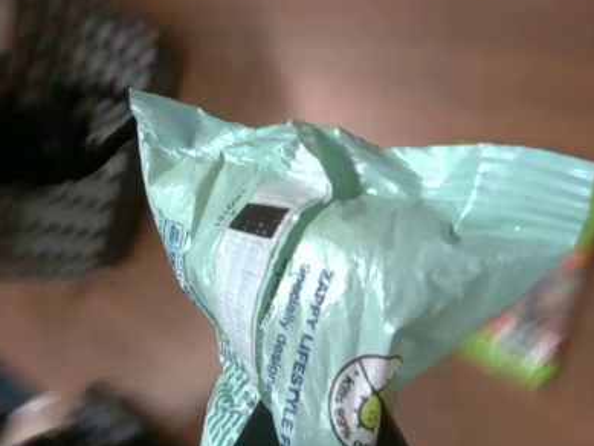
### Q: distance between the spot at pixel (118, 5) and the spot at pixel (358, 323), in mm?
About 614 millimeters.

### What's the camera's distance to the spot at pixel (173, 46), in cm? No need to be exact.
About 69 centimeters.

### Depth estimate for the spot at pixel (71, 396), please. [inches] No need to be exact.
About 27 inches.

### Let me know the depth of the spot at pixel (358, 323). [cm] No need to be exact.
About 7 centimeters.

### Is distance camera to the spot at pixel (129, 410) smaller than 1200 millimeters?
Yes.

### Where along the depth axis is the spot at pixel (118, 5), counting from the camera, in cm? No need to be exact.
About 58 centimeters.

